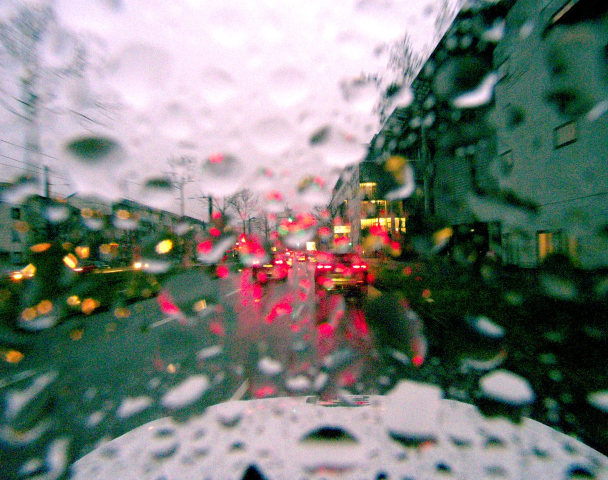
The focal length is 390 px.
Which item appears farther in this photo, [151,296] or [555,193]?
[555,193]

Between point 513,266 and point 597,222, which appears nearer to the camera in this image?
point 597,222

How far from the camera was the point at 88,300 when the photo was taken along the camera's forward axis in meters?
12.8

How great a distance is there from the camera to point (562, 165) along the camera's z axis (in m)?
19.0

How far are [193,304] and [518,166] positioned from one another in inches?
818

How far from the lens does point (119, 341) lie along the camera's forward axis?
7174 mm

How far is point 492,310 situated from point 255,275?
14859 mm

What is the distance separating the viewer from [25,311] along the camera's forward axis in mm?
10015

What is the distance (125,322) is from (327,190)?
127 feet

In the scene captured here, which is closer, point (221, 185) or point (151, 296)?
point (151, 296)

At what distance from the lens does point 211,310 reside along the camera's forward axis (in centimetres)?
1077

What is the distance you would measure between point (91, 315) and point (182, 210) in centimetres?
1381

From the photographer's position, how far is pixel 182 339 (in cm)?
719

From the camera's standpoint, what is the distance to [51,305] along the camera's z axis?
37.2ft

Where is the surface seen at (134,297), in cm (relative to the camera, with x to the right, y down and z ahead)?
(-578, 195, 1375)

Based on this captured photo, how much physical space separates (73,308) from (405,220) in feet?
227

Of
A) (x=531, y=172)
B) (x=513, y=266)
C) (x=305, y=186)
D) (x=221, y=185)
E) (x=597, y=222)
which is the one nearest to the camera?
(x=597, y=222)

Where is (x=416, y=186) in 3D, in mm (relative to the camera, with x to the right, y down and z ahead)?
(22142, -10397, 74916)

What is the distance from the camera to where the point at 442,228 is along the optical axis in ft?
145

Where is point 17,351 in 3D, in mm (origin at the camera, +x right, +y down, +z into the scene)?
(-4721, 1830, 6773)

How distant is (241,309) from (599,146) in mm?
17134

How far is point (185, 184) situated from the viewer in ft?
78.9

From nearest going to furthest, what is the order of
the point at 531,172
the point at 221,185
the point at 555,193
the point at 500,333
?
the point at 500,333 < the point at 555,193 < the point at 531,172 < the point at 221,185
